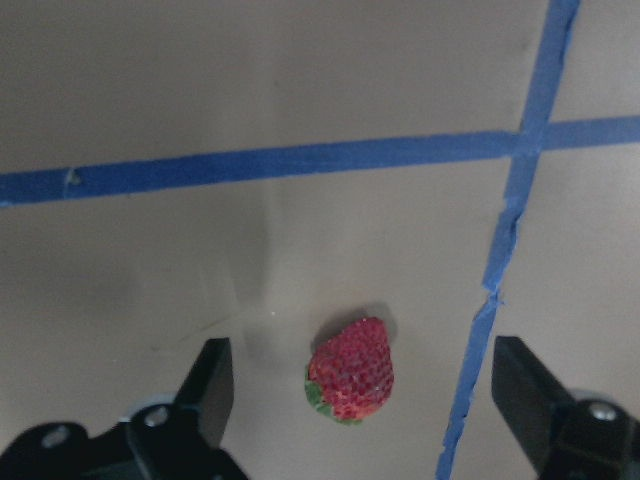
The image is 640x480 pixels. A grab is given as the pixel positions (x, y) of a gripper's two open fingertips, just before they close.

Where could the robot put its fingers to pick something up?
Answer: [[276, 398], [423, 319]]

